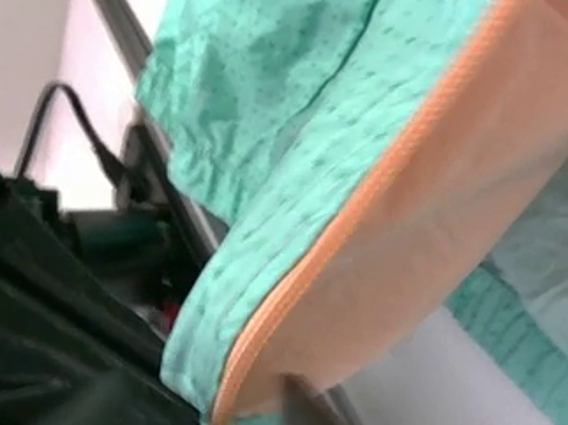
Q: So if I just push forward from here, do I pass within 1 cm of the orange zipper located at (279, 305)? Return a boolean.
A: False
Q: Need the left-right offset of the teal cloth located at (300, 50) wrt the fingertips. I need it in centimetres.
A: 3.2 cm right, approximately.
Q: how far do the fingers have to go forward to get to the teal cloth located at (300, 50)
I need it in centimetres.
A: 15.9 cm in the pointing direction.
